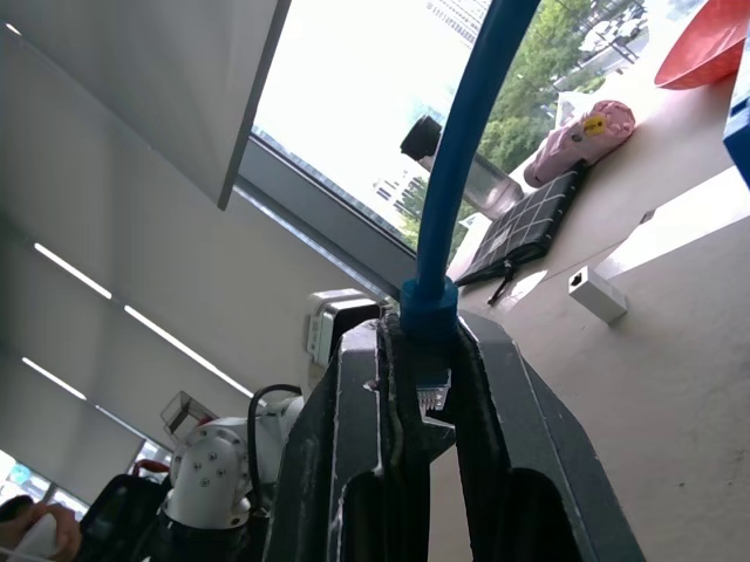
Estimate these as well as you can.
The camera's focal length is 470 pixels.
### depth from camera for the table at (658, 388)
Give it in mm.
~235 mm

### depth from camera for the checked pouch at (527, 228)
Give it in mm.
~517 mm

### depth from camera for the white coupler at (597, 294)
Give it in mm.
~297 mm

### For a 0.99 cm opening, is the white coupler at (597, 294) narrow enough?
no

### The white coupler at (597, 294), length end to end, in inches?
~1.5 in

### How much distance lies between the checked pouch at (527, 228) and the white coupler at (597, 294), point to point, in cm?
~23.2 cm

